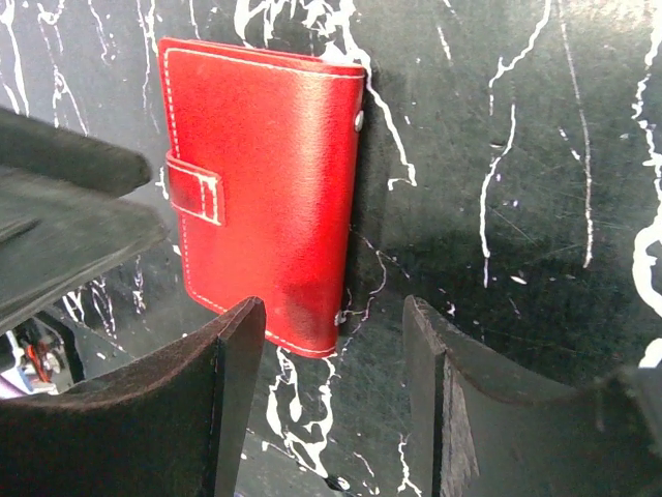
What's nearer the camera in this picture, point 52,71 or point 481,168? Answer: point 481,168
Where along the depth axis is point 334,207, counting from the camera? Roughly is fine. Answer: 146 mm
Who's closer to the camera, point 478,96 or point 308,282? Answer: point 478,96
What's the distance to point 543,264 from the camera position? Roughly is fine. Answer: 125 mm
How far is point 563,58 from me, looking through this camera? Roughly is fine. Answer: 107 mm
